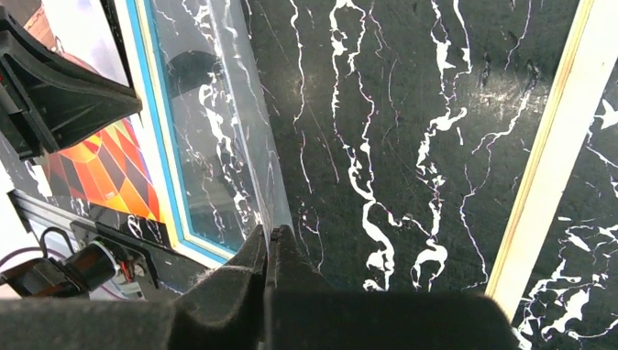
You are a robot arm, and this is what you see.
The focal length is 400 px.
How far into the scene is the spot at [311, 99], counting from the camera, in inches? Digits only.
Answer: 11.2
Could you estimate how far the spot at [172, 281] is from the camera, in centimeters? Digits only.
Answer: 53.5
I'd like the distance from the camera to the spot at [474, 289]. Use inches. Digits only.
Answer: 11.2
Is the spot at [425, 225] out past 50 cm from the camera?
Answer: nope
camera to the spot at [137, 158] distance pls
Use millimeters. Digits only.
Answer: 430
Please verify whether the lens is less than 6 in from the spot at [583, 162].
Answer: nope
